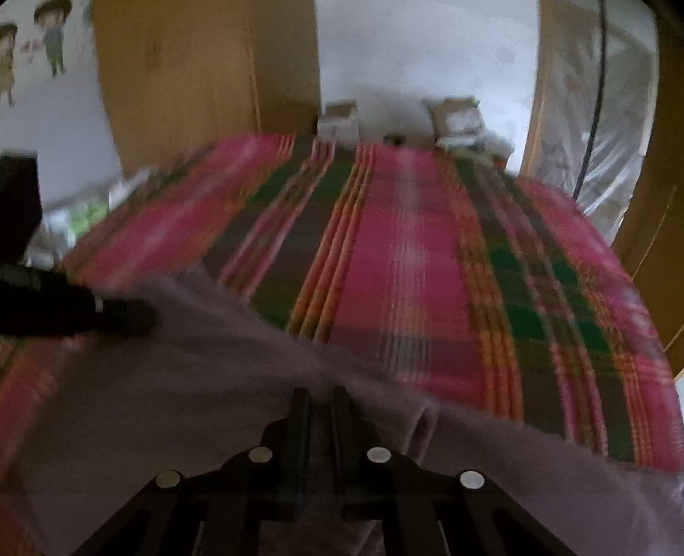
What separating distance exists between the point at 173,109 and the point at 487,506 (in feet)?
4.137

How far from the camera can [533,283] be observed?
0.780 feet

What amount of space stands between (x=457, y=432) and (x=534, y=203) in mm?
398

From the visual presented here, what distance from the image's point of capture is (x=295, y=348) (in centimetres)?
15.6

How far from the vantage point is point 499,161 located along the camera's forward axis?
3.232ft

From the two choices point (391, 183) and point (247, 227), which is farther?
point (391, 183)

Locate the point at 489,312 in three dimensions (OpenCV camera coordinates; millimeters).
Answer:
(114, 23, 210)

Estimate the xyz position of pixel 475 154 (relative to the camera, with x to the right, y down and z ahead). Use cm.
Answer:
(49.6, -47.4, 97.7)

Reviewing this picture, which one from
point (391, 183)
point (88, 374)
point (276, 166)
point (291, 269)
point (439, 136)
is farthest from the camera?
point (439, 136)

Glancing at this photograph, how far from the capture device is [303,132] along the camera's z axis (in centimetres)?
119.3

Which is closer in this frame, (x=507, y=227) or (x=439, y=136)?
(x=507, y=227)

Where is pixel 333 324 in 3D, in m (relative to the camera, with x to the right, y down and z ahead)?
(-0.006, 0.031, 0.201)

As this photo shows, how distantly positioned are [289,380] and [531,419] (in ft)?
0.487

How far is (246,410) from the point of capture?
127mm

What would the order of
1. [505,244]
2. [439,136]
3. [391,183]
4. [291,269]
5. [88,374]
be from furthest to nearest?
[439,136], [391,183], [505,244], [291,269], [88,374]

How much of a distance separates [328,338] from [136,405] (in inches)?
5.00

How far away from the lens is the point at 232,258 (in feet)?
0.855

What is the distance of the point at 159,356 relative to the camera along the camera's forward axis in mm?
153

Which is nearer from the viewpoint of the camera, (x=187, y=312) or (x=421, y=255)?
(x=187, y=312)

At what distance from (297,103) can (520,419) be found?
1.258 meters

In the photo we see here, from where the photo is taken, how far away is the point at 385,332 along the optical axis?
19.6 centimetres

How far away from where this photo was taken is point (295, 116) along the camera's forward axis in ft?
3.599

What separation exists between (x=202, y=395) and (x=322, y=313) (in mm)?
101
